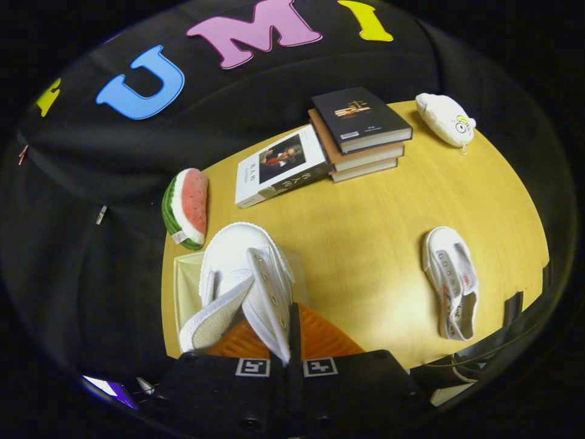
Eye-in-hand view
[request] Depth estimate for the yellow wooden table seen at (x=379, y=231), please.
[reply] 37.3 cm.
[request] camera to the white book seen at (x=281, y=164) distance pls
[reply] 47.7 cm.
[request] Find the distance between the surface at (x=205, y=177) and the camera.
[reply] 63.5 cm.
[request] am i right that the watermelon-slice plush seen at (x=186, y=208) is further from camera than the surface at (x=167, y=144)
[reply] No.
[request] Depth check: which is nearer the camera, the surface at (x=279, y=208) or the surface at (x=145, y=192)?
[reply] The surface at (x=279, y=208).
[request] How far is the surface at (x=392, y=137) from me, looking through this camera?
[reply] 34.4 cm.
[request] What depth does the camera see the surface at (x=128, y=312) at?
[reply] 56.2 cm.
